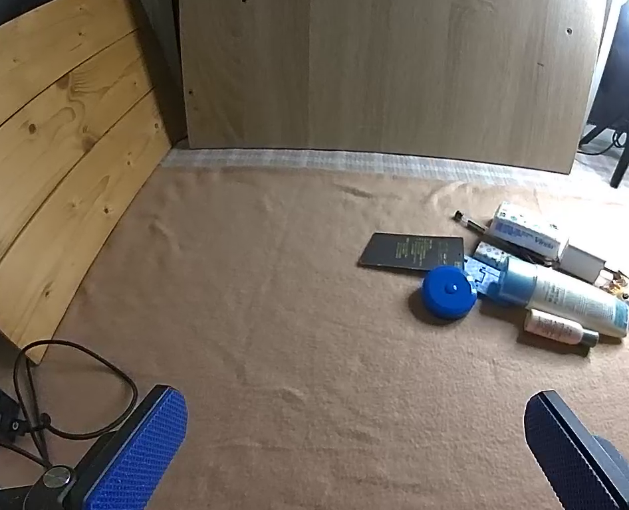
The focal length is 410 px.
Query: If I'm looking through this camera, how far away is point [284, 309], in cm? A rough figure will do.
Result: 36
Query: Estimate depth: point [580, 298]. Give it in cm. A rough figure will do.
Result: 31
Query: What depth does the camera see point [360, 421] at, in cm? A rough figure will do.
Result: 28
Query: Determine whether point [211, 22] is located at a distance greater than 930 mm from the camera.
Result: no
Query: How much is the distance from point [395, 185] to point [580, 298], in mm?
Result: 249
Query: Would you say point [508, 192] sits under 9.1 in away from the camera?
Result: no
